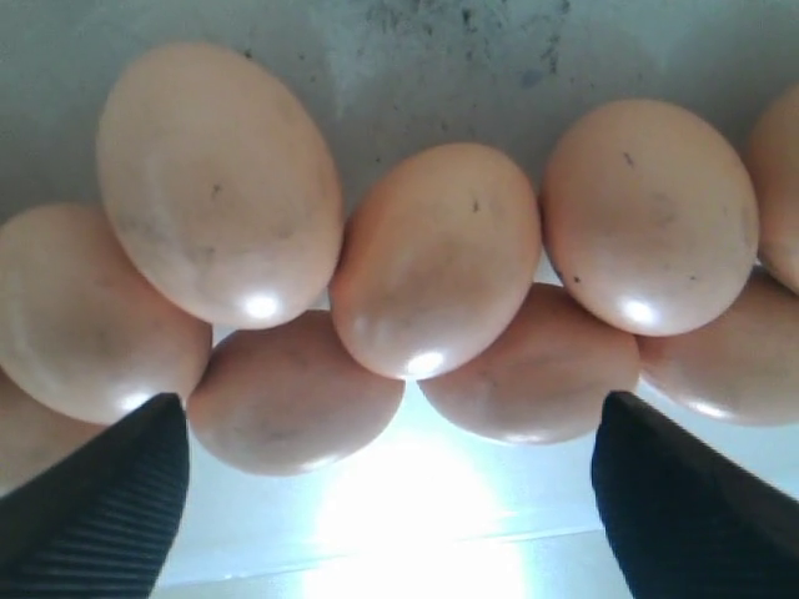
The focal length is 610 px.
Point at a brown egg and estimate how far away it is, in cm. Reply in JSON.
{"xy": [217, 169], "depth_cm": 10.1}
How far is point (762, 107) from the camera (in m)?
0.145
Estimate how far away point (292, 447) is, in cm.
15.1
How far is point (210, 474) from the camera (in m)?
0.239
